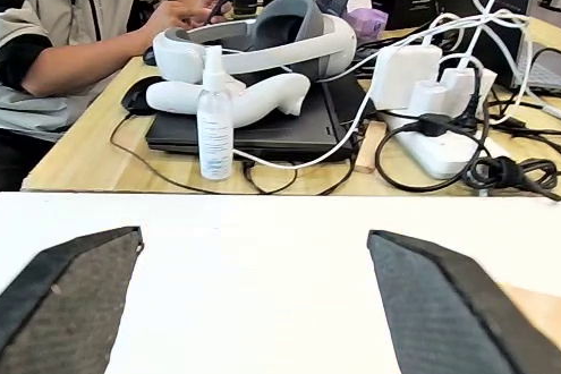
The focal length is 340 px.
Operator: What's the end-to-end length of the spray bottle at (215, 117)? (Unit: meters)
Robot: 0.136m.
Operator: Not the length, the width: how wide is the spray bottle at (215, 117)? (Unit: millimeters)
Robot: 38mm.
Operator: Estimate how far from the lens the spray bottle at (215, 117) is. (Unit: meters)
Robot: 0.361m.
